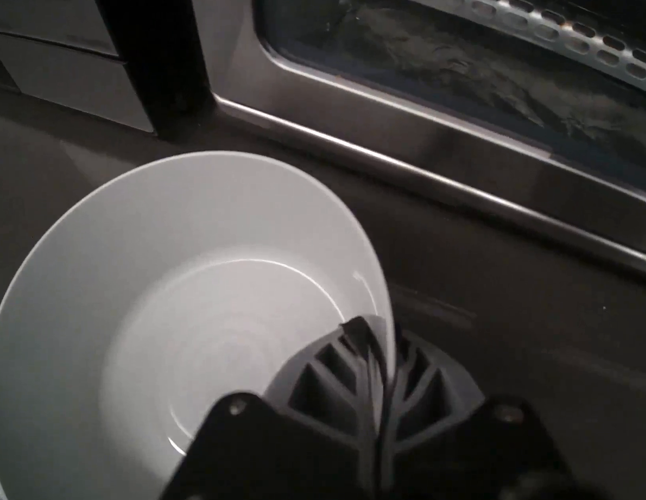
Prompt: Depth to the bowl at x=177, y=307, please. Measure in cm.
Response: 14.4

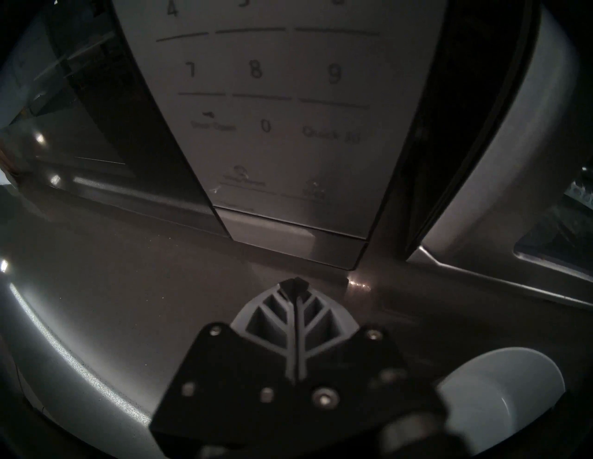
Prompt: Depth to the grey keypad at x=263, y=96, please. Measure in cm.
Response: 6.1

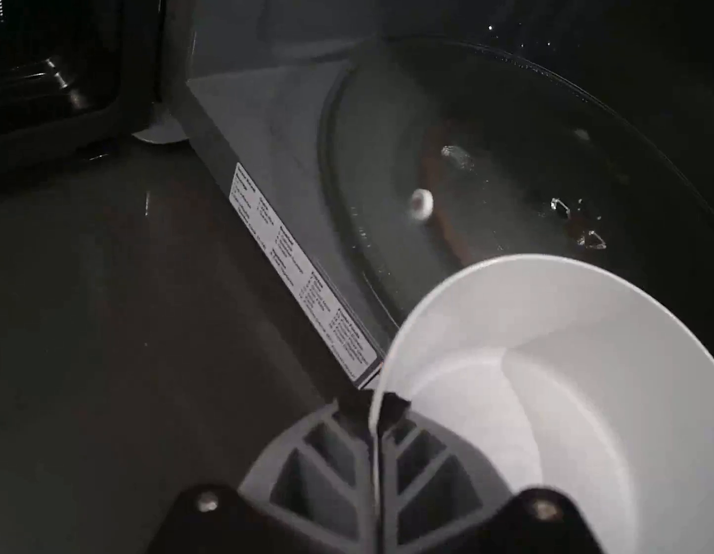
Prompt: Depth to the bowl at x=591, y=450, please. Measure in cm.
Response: 16.2

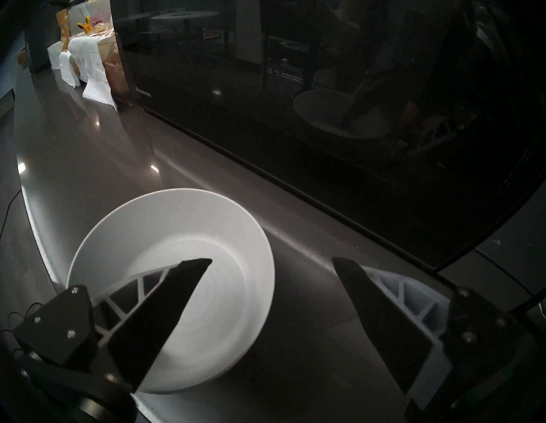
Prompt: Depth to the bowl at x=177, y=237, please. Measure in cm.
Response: 16.2

